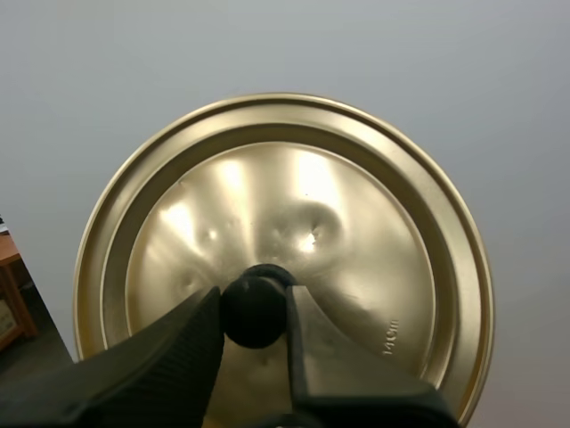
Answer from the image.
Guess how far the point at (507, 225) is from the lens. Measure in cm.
around 40.9 cm
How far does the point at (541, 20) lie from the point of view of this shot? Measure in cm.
around 33.4 cm
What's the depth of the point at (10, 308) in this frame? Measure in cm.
around 200.4 cm
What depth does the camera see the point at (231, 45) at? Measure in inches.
around 14.2 in
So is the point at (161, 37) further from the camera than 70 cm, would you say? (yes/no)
no
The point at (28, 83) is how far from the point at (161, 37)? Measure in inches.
around 6.4 in
